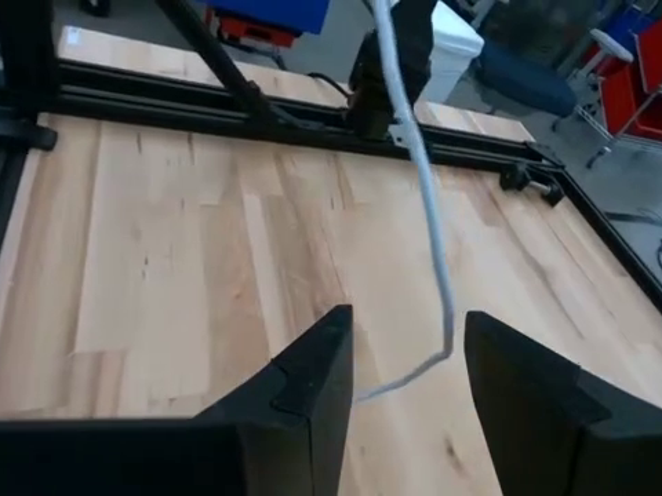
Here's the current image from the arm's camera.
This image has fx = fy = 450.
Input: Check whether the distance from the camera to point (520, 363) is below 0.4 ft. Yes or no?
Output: yes
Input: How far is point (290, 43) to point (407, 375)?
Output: I get 6.1 ft.
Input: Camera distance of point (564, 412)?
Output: Looks like 0.2 ft.
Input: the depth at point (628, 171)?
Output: Close to 9.6 ft.
